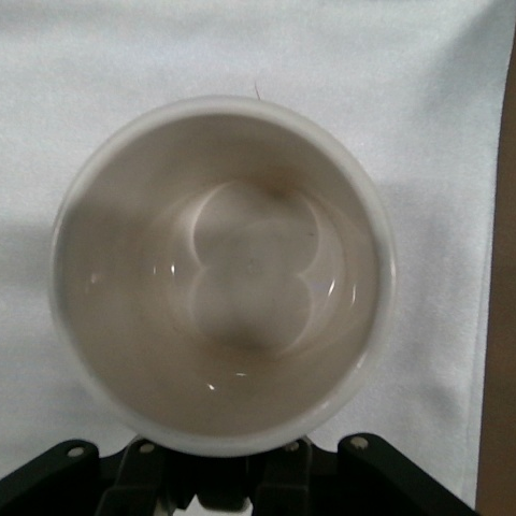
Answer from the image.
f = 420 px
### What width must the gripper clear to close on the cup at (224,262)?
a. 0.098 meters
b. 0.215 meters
a. 0.098 meters

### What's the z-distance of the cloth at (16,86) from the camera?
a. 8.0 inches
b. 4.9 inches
a. 8.0 inches

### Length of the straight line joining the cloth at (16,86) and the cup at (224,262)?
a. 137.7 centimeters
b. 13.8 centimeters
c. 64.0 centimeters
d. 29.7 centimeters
b. 13.8 centimeters

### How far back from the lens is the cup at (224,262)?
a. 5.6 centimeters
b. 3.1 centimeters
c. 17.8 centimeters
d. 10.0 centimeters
c. 17.8 centimeters

